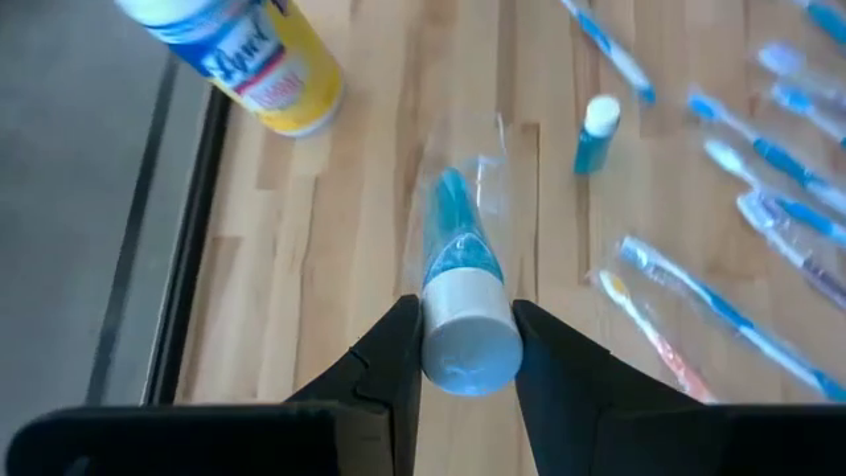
> For someone being photographed and looking back at this camera, is the toothbrush at (639, 253) on their right or left?
left
> Reading the photo left to right like a line of English text, do you come to the toothbrush at (639, 253) before or after the photo's centre?
after
> Is the claim 'the toothbrush at (639, 253) is nearer the camera than the white cap at (471, 337)' true?
no
> Cropping slivers off the image's lower edge, which object is lost sooner, the white cap at (471, 337) or the toothbrush at (639, 253)?
the white cap
